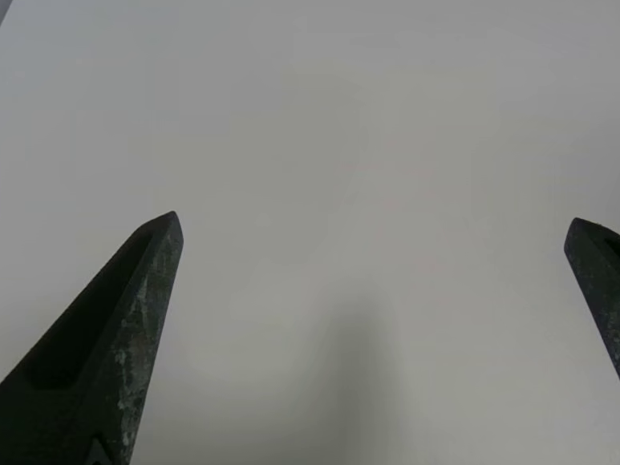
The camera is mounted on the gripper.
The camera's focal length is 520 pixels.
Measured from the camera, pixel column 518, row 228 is 0.238 m away.
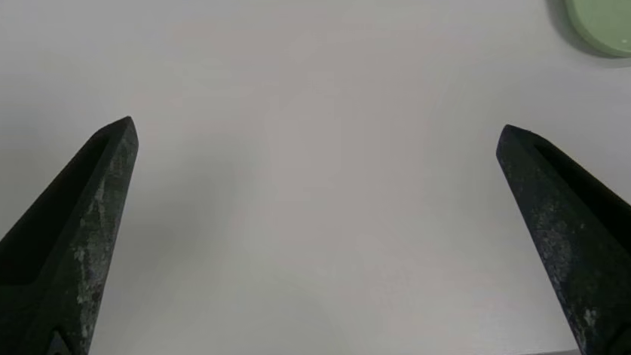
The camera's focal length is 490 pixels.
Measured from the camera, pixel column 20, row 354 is 0.062 m away.
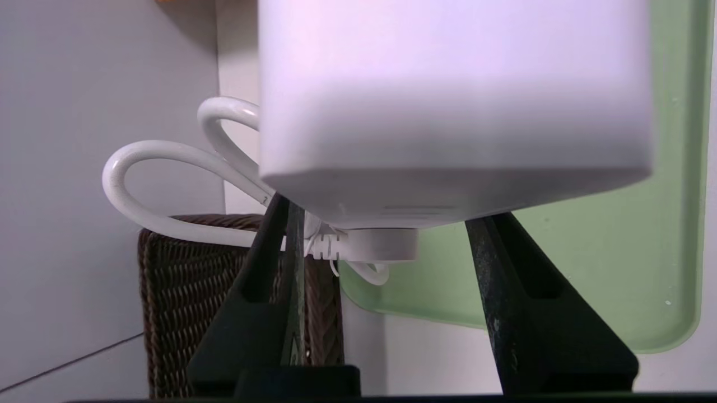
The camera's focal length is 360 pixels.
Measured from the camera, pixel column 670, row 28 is 0.233 m away.
